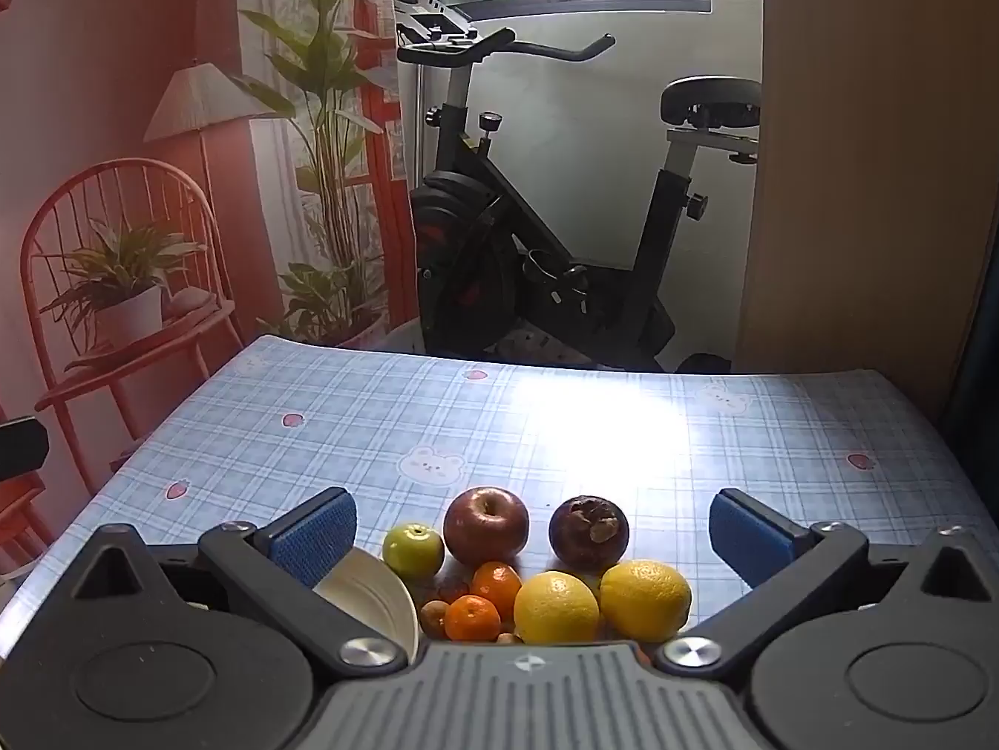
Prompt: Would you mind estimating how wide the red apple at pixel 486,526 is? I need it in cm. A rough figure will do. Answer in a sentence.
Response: A grasp on the red apple at pixel 486,526 requires a jaw opening of about 6 cm.

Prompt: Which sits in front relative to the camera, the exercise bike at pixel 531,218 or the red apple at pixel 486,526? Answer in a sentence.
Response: In the depth comparison of the exercise bike at pixel 531,218 and the red apple at pixel 486,526, the closer one is the red apple.

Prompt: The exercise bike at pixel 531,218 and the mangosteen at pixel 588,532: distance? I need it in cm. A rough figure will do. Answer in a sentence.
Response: The distance of the exercise bike at pixel 531,218 from the mangosteen at pixel 588,532 is about 99 cm.

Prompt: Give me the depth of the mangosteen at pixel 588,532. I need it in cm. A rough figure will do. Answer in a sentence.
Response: The mangosteen at pixel 588,532 is at a depth of 36 cm.

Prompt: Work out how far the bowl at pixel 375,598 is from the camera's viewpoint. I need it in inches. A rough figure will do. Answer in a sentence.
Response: The estimated depth of the bowl at pixel 375,598 from the camera is 14 in.

